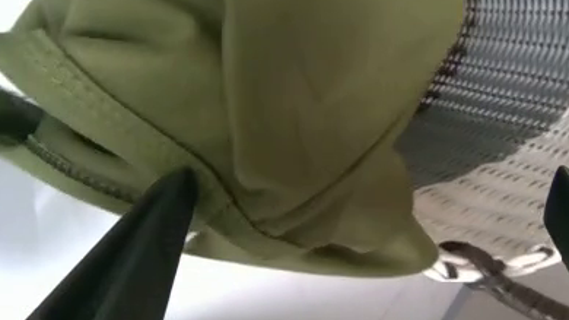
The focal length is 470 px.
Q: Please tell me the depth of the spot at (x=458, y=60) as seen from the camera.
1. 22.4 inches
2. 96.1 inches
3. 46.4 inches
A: 1
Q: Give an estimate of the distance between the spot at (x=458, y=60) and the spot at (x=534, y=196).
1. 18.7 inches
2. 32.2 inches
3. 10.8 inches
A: 3
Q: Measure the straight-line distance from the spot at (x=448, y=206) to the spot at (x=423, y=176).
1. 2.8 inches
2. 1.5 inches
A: 1
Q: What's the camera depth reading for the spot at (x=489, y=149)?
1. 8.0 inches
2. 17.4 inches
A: 2
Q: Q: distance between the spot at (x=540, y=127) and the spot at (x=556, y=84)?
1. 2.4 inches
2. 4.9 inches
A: 1
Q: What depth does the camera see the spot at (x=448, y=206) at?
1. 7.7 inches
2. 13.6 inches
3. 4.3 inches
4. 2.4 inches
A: 2
